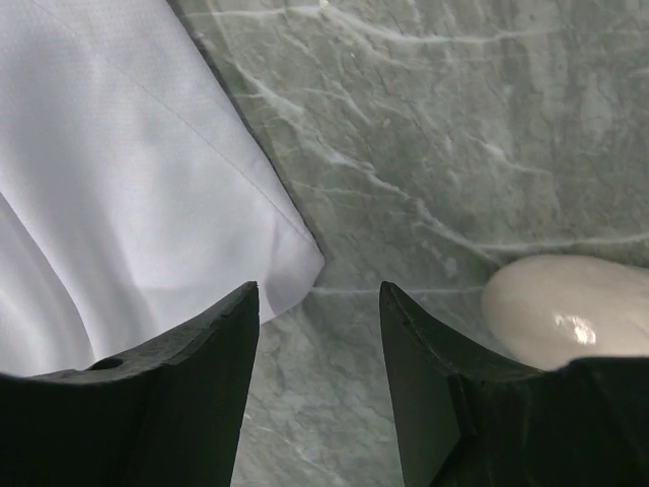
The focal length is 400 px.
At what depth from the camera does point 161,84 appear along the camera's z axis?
137 millimetres

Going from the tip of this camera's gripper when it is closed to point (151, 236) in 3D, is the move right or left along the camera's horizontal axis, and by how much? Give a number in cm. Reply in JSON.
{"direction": "left", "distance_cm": 6.9}

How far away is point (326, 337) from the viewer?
0.18 meters

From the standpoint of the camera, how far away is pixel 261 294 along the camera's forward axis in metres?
0.18

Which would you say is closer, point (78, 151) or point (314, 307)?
point (78, 151)

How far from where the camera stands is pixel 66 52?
0.438ft

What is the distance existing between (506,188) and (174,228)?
0.13 metres

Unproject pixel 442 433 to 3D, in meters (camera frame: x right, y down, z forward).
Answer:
(0.017, 0.030, 0.063)

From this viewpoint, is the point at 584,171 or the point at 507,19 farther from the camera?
the point at 584,171

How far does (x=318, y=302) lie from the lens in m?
0.18

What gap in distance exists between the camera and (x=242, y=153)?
0.483ft

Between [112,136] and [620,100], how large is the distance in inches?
7.07

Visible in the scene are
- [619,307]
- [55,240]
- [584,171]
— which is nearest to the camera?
[619,307]

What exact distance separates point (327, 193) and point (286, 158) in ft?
0.07

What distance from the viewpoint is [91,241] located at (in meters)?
0.17

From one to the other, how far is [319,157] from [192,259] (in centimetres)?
7.0

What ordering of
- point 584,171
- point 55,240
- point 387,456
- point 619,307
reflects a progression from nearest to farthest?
point 619,307 → point 584,171 → point 55,240 → point 387,456

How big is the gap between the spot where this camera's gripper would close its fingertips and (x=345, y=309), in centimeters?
3.3

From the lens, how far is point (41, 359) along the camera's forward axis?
19.8cm

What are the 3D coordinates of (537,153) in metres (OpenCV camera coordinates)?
(0.074, -0.032, 0.143)

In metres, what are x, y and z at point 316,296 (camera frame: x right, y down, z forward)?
(-0.007, 0.024, 0.175)

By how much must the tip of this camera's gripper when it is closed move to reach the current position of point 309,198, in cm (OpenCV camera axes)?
(-0.3, -3.5, 0.5)

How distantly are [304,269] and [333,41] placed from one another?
8.7cm

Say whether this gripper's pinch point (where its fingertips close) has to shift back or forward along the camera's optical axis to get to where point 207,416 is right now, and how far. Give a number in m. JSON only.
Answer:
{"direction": "back", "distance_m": 0.060}

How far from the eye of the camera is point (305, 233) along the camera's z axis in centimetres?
16.1

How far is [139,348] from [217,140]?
84 mm
